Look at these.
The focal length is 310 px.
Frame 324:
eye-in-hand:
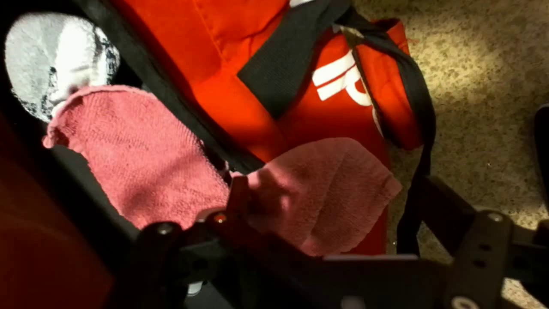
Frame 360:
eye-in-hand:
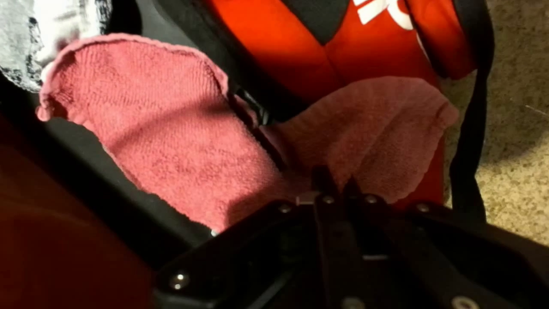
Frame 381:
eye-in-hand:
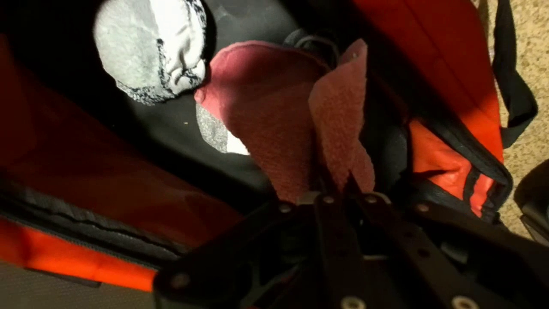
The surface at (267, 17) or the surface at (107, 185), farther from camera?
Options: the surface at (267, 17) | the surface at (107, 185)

the surface at (267, 17)

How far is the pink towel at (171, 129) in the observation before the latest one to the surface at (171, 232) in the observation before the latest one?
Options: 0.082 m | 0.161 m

0.161 m

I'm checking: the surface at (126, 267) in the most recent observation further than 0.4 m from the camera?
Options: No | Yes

No

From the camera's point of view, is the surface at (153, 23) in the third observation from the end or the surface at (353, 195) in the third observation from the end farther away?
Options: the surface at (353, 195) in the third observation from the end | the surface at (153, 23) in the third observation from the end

the surface at (353, 195) in the third observation from the end

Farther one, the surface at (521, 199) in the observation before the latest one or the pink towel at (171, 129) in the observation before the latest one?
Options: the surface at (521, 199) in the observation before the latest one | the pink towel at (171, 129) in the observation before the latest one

the surface at (521, 199) in the observation before the latest one

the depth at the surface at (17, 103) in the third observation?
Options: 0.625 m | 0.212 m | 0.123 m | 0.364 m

0.212 m

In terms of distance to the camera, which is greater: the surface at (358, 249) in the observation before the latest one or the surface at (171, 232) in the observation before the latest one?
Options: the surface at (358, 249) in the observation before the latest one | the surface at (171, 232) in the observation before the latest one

the surface at (171, 232) in the observation before the latest one

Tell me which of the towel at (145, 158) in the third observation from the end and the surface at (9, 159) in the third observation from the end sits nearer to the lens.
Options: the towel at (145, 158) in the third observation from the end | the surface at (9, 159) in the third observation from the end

the towel at (145, 158) in the third observation from the end

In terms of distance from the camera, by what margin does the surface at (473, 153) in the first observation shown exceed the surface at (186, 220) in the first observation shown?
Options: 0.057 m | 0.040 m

0.057 m

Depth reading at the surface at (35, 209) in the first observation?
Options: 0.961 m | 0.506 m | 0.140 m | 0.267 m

0.267 m

